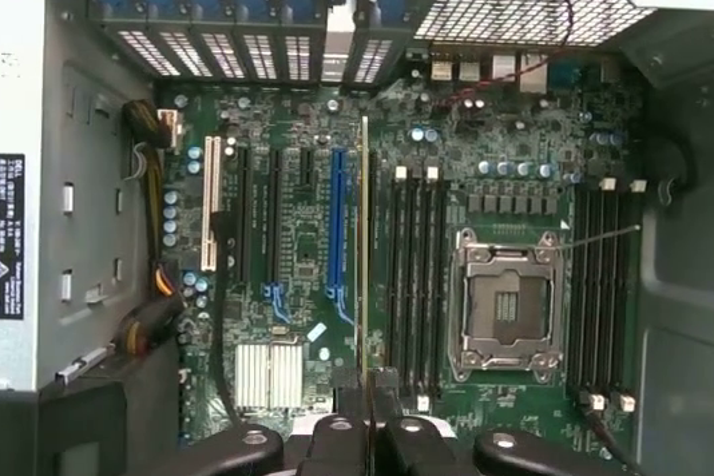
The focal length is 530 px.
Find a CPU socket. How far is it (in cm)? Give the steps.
Location: (504, 286)
Edge pixels: (504, 369), (508, 245)
Size in pixels = sqrt((508 - 504)^2 + (369 - 245)^2) = 124 px
Real size ≈ 8.3 cm
Depth = focal length * real size / size in pixels = 530 * 8.3 / 124 = 35.5 cm
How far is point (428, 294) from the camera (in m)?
0.351
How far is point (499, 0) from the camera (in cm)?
25.5
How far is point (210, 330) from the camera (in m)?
0.351
